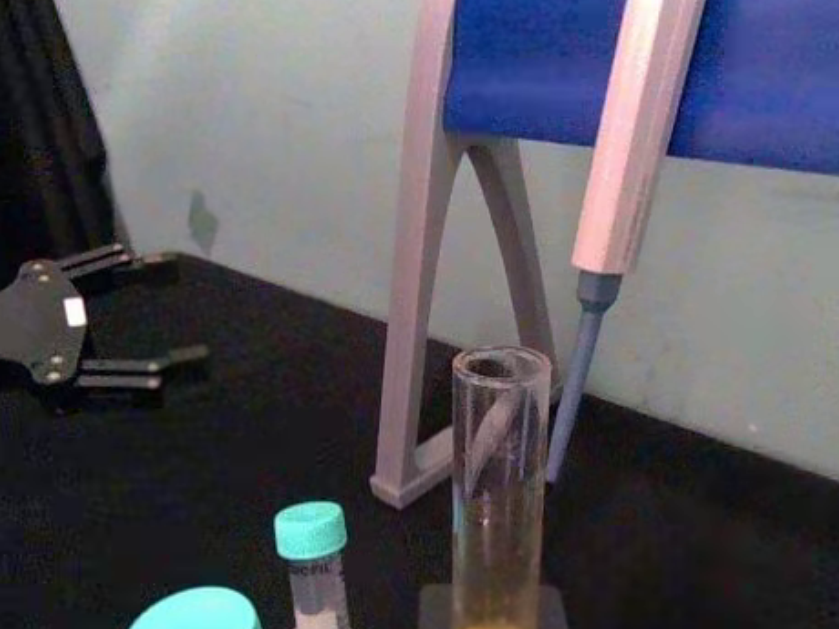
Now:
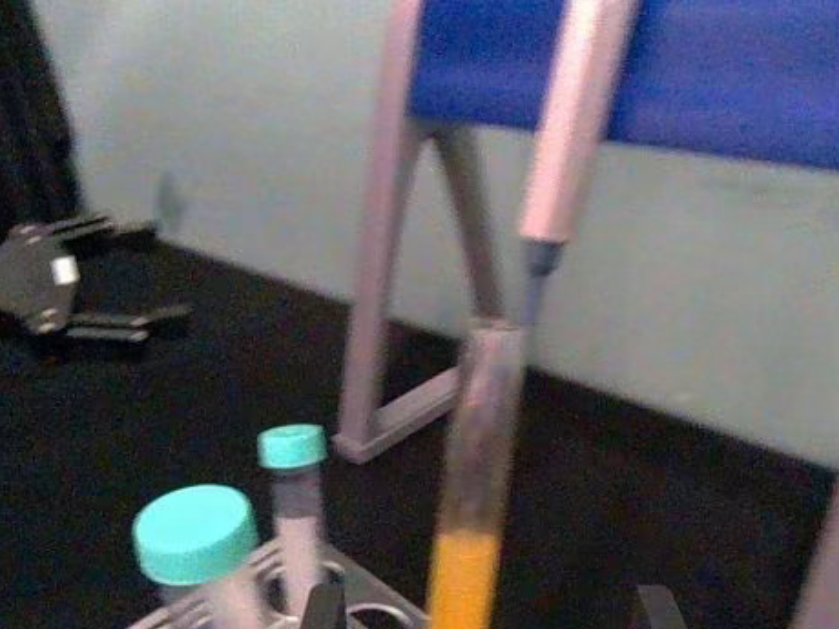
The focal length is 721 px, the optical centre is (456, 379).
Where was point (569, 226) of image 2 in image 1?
[628, 253]
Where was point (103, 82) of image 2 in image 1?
[133, 98]
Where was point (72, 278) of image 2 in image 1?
[82, 320]
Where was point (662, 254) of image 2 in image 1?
[730, 271]
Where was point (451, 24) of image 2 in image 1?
[489, 25]
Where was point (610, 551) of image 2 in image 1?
[679, 616]
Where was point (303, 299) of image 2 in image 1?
[339, 319]
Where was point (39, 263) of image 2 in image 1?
[47, 304]
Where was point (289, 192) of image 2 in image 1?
[322, 207]
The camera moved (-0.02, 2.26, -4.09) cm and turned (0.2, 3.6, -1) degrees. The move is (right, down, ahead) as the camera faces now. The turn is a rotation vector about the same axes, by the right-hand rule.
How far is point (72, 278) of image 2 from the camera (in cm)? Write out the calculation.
Match in image 1: (82, 320)
Lens distortion: small
With the camera's turn undone = (82, 320) rotated by (-0.2, -3.6, 1) degrees = (24, 313)
Shift in x = 24 − 72 = -48 px
Pixels from centre = 24 − 456 = -432 px
Depth = (focal length × move right − pixels from centre × move ahead) / shift = (721 × (-0.02) − (-432) × (-4.09)) / (-48) = (-14.42 − 1766.88) / (-48) = -1781.3 / (-48) = 37.1 cm
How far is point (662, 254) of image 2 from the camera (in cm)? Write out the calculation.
Match in image 1: (730, 271)
Lens distortion: small
With the camera's turn undone = (730, 271) rotated by (-0.2, -3.6, 1) degrees = (681, 280)
Shift in y = 280 − 254 = 26 px
Pixels from centre = 280 − 379 = -99 px
Depth = (focal length × move down − pixels from centre × move ahead) / shift = (721 × 2.26 − (-99) × (-4.09)) / 26 = (1629.46 − 404.91) / 26 = 1224.55 / 26 = 47.1 cm
